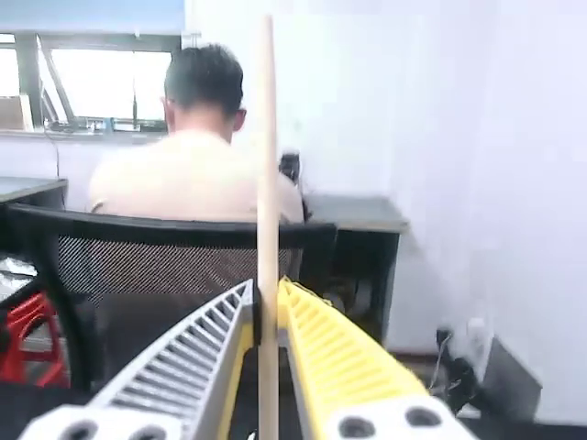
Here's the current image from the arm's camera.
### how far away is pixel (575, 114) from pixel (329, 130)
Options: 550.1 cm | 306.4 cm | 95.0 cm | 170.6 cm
95.0 cm

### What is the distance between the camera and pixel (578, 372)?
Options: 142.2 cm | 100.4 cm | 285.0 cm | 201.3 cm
100.4 cm

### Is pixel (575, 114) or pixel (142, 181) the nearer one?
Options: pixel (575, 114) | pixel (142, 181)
pixel (142, 181)

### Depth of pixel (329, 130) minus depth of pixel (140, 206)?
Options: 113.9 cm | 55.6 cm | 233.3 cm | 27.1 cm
113.9 cm

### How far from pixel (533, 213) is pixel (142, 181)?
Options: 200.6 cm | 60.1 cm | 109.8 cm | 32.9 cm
109.8 cm

